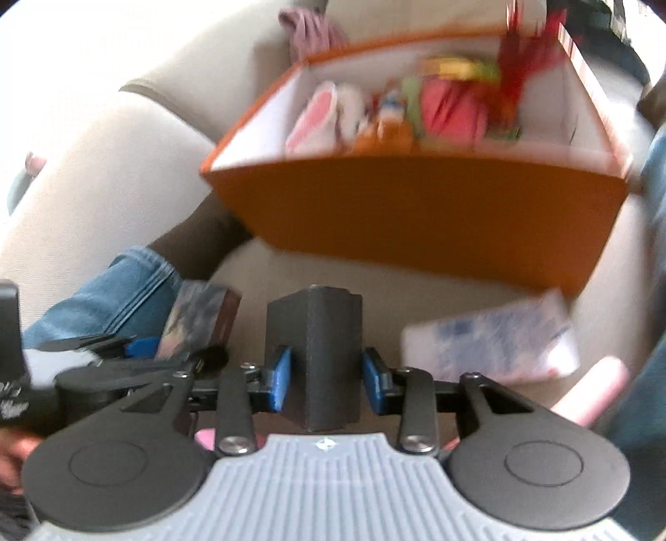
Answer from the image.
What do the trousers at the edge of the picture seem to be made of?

Blue denim.

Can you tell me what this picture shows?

A two-fingered gripper is holding a dark grey block above a pale couch, with an open orange box of small colourful toys beyond it.

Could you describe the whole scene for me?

A black and grey gripper with blue accents grasps a dark block in the foreground. Behind it, an orange box with a white inside holds soft-looking, colourful toys on a beige couch, and a pale printed packet lies nearby. Legs in blue jeans are visible at both sides.

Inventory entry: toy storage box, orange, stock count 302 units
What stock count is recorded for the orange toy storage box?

The recorded stock count is 302 units.

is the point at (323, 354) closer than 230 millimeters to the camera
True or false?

True.

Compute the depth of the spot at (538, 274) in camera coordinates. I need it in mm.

164

